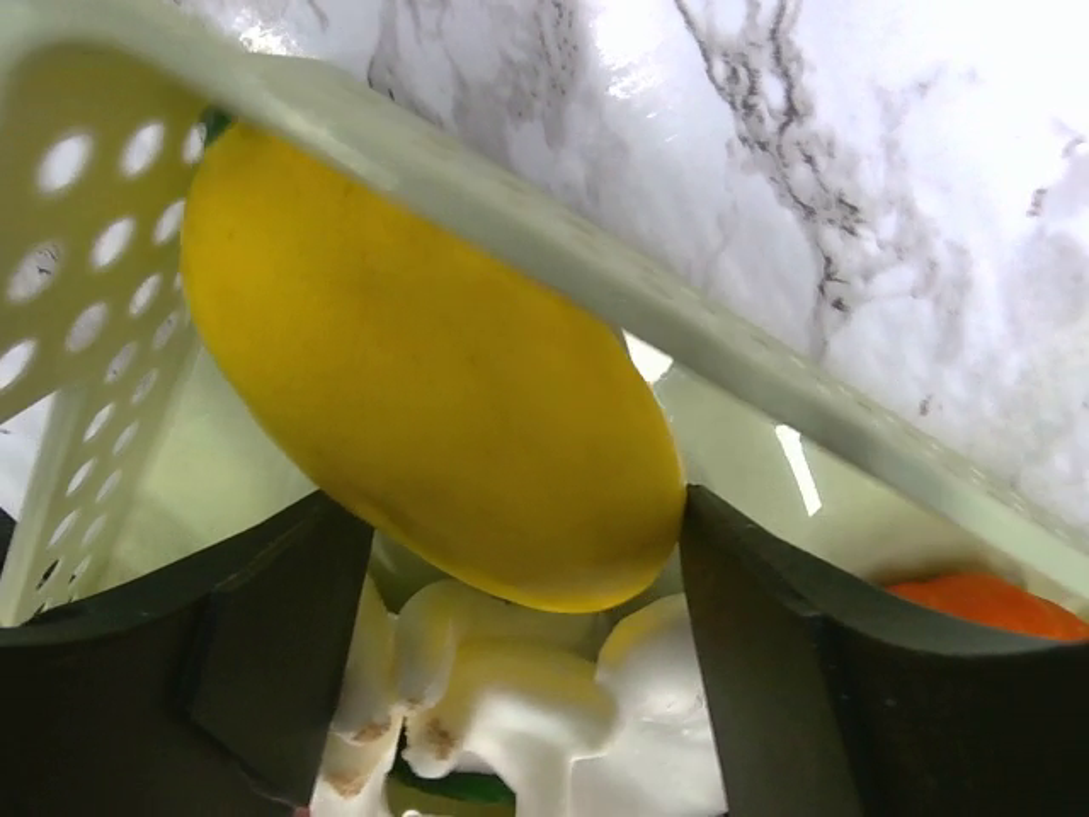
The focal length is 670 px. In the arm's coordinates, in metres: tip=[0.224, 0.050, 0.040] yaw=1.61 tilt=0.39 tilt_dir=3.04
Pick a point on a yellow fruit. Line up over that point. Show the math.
Yellow fruit: pixel (463, 407)
Spot straight below the gripper: (520, 500)
Offset right in the picture ≈ -0.009 m
Offset up in the picture ≈ 0.036 m
Picture right, in the arm's axes = (cos(yaw), sin(yaw)) = (cos(1.61), sin(1.61)) = (-0.039, 0.999)
Picture up, in the arm's axes = (-sin(yaw), cos(yaw)) = (-0.999, -0.039)
Move = offset right · picture right + offset up · picture up = -0.009 · (-0.039, 0.999) + 0.036 · (-0.999, -0.039) = (-0.036, -0.010) m
Goal = tip + move = (0.224, 0.050) + (-0.036, -0.010) = (0.188, 0.040) m
Length of the move = √((-0.036)² + (-0.010)²) = 0.037 m
Lined up before the move (within 0.02 m)? 0.037 ≥ 0.02, so no
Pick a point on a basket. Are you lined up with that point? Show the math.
Basket: pixel (153, 446)
Spot straight below the gripper: (520, 500)
Offset right in the picture ≈ -0.090 m
Offset up in the picture ≈ 0.005 m
Picture right, in the arm's axes = (cos(yaw), sin(yaw)) = (cos(1.61), sin(1.61)) = (-0.039, 0.999)
Picture up, in the arm's axes = (-sin(yaw), cos(yaw)) = (-0.999, -0.039)
Move = offset right · picture right + offset up · picture up = -0.090 · (-0.039, 0.999) + 0.005 · (-0.999, -0.039) = (-0.001, -0.090) m
Goal = tip + move = (0.224, 0.050) + (-0.001, -0.090) = (0.223, -0.040) m
Length of the move = √((-0.001)² + (-0.090)²) = 0.090 m
Lined up (within 0.02 m)? 0.090 ≥ 0.02, so no
